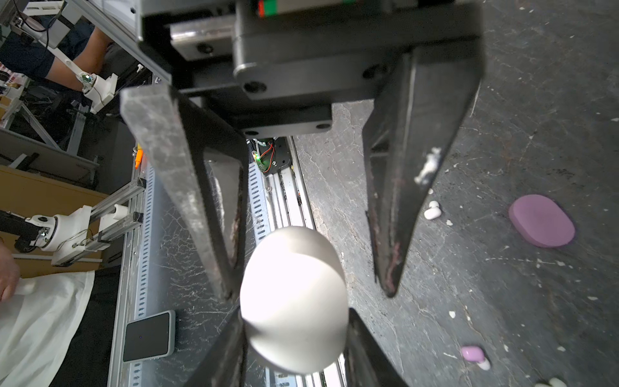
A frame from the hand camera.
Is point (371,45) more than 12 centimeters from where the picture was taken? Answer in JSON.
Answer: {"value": false}
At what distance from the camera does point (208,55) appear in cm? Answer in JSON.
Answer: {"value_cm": 7.9}
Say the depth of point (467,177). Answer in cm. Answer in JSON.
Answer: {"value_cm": 31.9}
